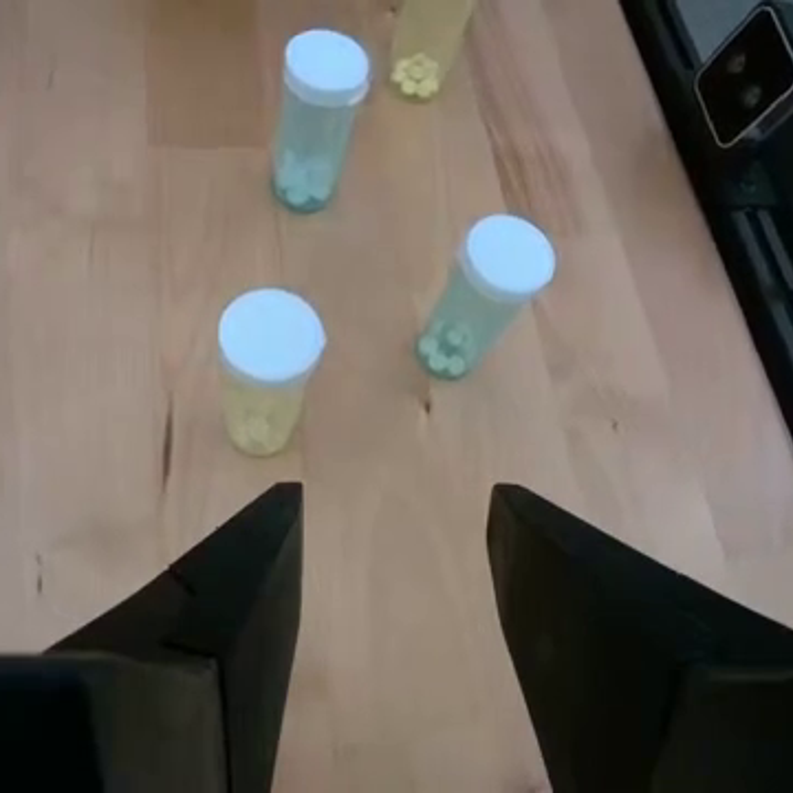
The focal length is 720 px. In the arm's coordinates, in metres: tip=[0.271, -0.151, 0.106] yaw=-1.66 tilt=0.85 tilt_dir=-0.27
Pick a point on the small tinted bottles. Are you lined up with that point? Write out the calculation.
Small tinted bottles: pixel (272, 368)
Going straight down, the gripper lands at: (289, 648)
Error right in the image ≈ -0.014 m
Error up in the image ≈ 0.058 m
Image right, in the arm's axes = (cos(yaw), sin(yaw)) = (cos(-1.66), sin(-1.66)) = (-0.089, -0.996)
Image up, in the arm's axes = (-sin(yaw), cos(yaw)) = (0.996, -0.089)
Move = error right × image right + error up × image up = -0.014 × (-0.089, -0.996) + 0.058 × (0.996, -0.089) = (0.059, 0.009) m
Target = tip + move = (0.271, -0.151) + (0.059, 0.009) = (0.330, -0.142) m
Length of the move = √(0.059² + 0.009²) = 0.060 m
Lined up (within 0.02 m)? 0.060 ≥ 0.02, so no
